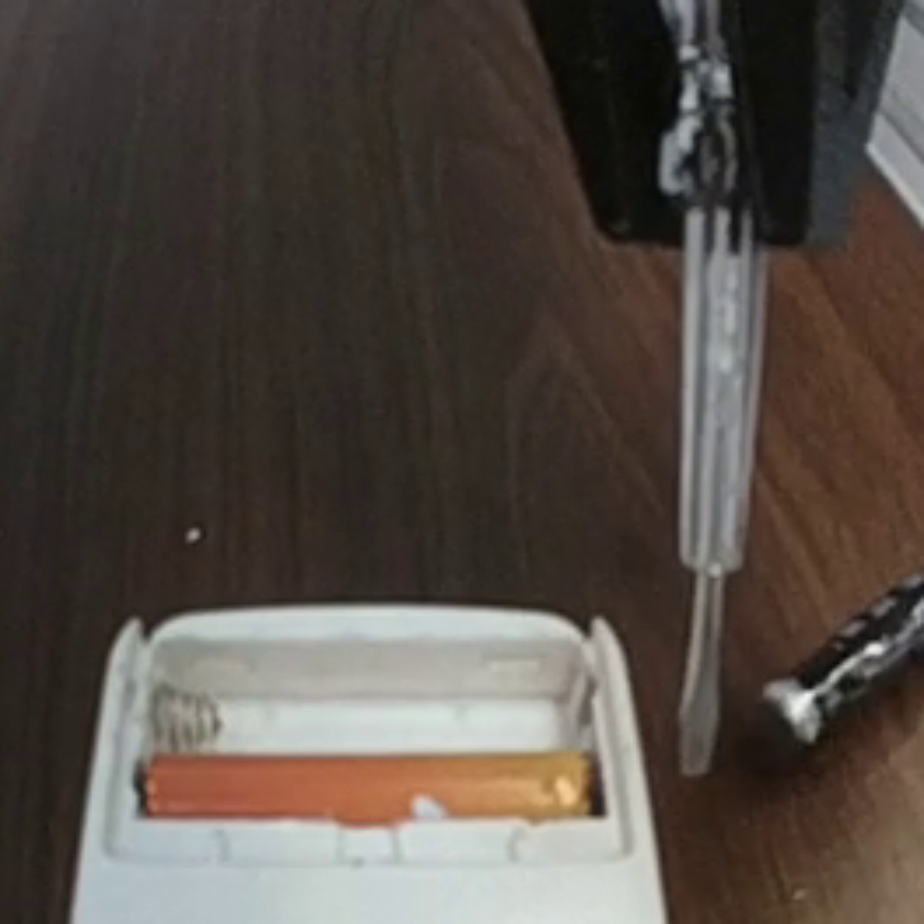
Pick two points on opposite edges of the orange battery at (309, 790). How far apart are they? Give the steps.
Physical size ≈ 4.4 cm
Edges: (141, 792), (596, 788)
Apparent size = √((596 - 141)² + (792 - 788)²) = 455 px
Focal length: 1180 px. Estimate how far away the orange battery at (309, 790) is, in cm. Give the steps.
Depth = focal length · physical size / apparent size = 1180 · 4.4 / 455 = 11.4 cm
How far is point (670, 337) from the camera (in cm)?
21.3
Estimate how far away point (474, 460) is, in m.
0.204
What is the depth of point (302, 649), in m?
0.123
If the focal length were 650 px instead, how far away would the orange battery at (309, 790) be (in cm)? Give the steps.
Depth = focal length · physical size / apparent size = 650 · 4.4 / 455 = 6.3 cm
